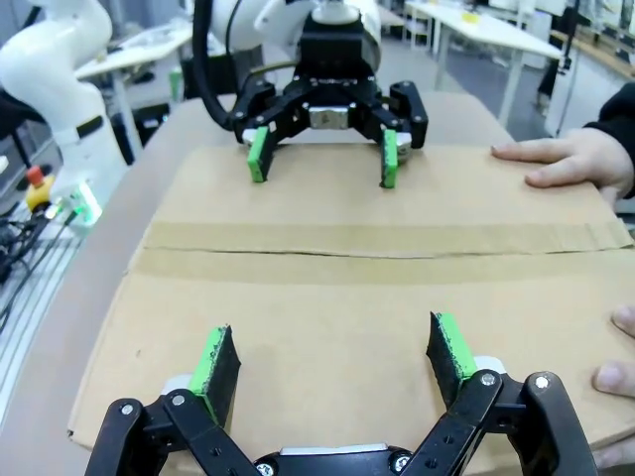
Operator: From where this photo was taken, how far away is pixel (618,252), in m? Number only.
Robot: 0.174
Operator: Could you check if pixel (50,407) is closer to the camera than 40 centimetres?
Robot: yes
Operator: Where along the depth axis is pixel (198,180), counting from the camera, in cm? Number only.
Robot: 25.2
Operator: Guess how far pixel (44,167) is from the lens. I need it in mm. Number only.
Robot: 2233
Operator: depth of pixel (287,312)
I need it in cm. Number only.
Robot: 17.0
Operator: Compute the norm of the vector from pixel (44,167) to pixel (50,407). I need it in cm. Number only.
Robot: 290.4
